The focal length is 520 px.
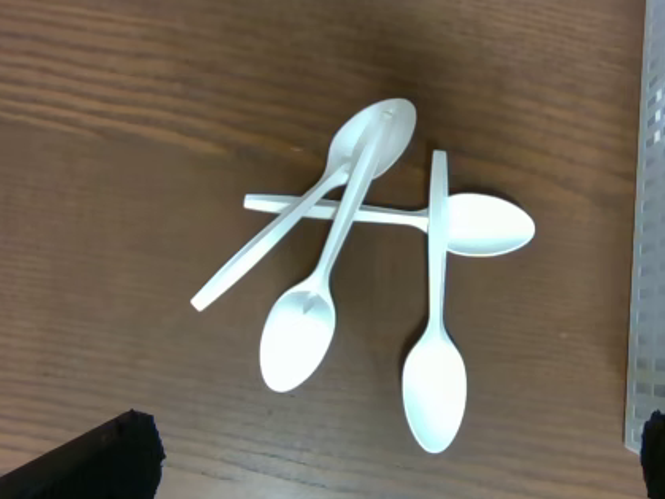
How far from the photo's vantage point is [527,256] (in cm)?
30.1

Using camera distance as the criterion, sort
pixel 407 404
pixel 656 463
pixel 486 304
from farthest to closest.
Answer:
pixel 486 304
pixel 407 404
pixel 656 463

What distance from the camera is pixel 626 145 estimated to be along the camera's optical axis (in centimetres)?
31.2

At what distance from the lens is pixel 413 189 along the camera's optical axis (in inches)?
12.18

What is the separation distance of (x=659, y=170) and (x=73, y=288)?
341 mm

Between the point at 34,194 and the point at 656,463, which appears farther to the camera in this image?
the point at 34,194

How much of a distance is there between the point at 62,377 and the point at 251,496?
12.0 cm

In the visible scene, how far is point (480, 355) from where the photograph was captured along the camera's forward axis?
291mm

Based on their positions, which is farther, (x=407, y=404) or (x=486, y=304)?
(x=486, y=304)

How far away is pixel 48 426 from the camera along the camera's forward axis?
0.951 feet

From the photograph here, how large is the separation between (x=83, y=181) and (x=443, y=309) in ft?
0.72

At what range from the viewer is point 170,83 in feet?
1.06

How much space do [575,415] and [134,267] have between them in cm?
26.7

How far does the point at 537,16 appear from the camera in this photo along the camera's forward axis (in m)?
0.33

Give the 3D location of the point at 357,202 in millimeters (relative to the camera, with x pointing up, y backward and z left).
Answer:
(27, -296, -15)

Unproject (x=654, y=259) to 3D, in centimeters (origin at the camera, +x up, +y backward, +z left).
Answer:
(-0.6, -27.3, -18.3)

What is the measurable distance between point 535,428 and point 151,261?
23.9cm

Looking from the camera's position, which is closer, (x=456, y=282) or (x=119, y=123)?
(x=456, y=282)

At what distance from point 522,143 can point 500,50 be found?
2.55 inches

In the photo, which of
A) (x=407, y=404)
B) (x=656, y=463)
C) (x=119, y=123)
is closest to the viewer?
(x=656, y=463)

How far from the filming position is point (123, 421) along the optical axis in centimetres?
9.1

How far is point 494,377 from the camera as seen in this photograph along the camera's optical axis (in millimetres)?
289

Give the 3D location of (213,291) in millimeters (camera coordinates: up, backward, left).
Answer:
(-24, -296, 65)
